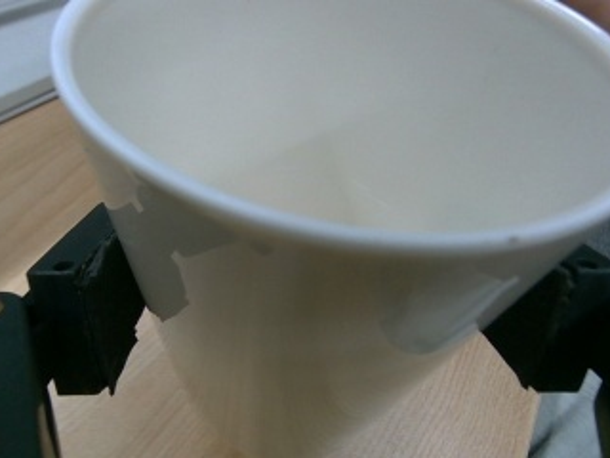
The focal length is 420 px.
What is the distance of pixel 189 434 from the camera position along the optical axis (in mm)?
140

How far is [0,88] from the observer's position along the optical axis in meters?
0.219

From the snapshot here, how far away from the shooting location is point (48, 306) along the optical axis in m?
0.067

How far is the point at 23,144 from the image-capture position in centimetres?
21.6

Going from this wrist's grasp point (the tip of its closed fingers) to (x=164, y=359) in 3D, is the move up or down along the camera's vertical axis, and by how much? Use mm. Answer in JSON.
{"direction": "down", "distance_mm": 55}

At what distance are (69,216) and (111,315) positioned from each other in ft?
0.455

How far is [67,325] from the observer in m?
0.069

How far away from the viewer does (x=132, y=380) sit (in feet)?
0.485

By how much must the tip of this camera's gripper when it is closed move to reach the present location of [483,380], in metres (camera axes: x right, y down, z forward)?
(0.075, 0.065, 0.063)

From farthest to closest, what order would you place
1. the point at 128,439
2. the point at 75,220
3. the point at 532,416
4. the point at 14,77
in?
the point at 14,77, the point at 75,220, the point at 532,416, the point at 128,439

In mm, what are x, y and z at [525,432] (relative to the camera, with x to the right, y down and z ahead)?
(82, 76, 160)

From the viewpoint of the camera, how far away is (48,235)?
0.181 metres

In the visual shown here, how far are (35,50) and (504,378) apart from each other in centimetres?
31.6

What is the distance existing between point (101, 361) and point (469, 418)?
0.140 metres

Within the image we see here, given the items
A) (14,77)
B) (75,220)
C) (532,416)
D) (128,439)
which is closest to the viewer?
(128,439)

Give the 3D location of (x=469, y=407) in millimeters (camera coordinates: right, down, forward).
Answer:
(63, 68, 163)

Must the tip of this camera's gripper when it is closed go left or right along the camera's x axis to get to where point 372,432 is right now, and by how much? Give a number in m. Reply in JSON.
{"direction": "right", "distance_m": 0.028}

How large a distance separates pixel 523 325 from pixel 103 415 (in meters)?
0.134

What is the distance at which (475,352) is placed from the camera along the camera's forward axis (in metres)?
0.178

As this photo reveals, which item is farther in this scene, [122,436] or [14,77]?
[14,77]

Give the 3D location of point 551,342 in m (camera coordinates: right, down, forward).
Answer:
(0.045, 0.021, 0.079)

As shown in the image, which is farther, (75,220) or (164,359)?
(75,220)

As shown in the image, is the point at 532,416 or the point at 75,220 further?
the point at 75,220

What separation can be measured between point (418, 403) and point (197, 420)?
3.26 inches

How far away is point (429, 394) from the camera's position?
16.3 cm

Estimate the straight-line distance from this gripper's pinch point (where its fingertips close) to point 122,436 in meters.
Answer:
0.099

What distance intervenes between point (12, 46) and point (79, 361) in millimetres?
268
